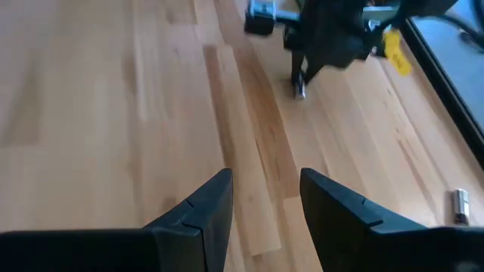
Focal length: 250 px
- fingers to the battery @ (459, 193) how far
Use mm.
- ~378mm
